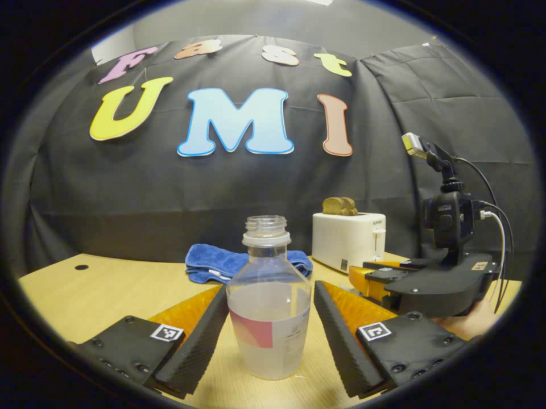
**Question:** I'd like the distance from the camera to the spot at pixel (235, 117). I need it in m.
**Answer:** Looks like 0.533 meters.

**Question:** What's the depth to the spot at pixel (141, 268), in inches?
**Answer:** Roughly 16.6 inches from the viewpoint.

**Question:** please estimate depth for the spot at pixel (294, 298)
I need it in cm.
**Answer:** Estimated at 10.7 centimeters.

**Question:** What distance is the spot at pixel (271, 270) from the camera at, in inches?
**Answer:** The camera is 4.4 inches from the spot at pixel (271, 270).

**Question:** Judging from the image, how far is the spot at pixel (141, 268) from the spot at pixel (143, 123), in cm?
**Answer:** It comes to 57.3 centimeters.

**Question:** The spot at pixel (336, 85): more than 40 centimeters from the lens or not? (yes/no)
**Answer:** yes

